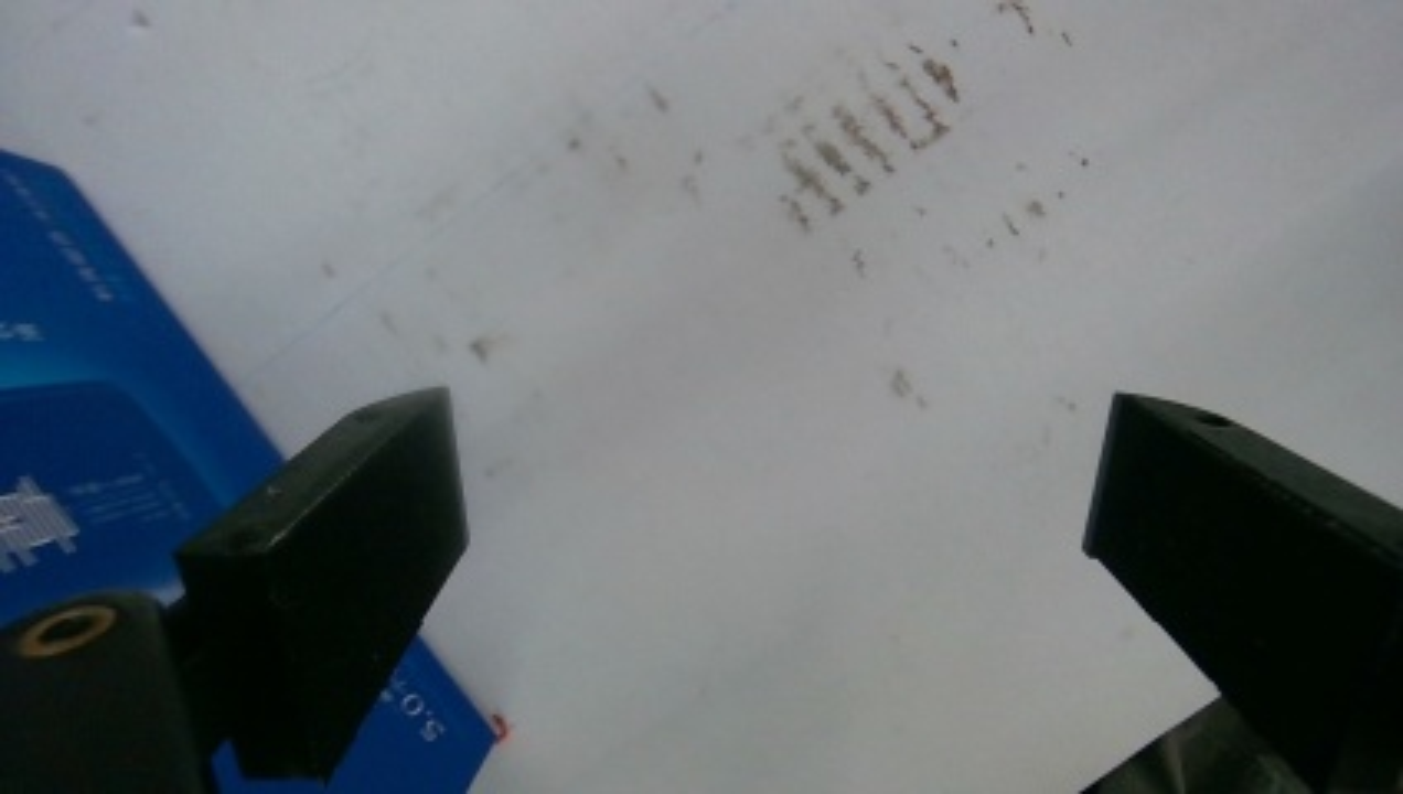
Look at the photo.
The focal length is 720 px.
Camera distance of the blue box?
0.188 m
